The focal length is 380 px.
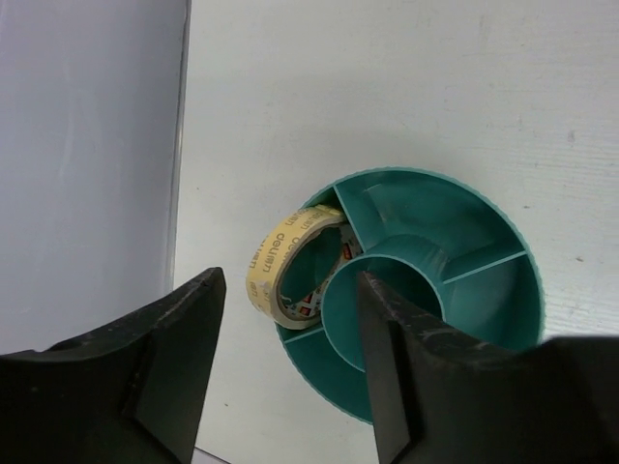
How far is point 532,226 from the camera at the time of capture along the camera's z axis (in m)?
0.26

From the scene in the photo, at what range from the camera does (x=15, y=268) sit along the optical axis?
302mm

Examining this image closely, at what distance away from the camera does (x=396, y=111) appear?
28.8 cm

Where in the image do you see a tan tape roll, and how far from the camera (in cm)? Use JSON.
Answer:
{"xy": [290, 259], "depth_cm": 19.9}

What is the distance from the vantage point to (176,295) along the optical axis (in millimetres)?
112

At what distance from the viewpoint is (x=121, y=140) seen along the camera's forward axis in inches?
14.40

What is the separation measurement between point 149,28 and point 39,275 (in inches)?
9.90

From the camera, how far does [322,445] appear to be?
341mm

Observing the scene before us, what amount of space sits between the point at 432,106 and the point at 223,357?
0.29 meters

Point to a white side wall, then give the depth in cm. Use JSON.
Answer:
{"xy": [87, 145], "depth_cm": 33.7}

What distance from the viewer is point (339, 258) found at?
10.69 inches

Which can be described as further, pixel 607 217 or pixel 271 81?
pixel 271 81

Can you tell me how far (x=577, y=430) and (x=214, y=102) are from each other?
36.7 centimetres

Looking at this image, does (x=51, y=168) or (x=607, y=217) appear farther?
(x=51, y=168)

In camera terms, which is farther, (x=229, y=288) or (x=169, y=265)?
(x=169, y=265)

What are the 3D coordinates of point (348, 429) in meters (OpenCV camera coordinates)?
(0.040, 0.169, 0.329)

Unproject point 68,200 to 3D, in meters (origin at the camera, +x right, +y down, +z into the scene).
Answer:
(-0.206, -0.031, 0.331)

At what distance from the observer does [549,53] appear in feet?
0.80

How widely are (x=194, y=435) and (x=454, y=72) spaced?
10.81 inches
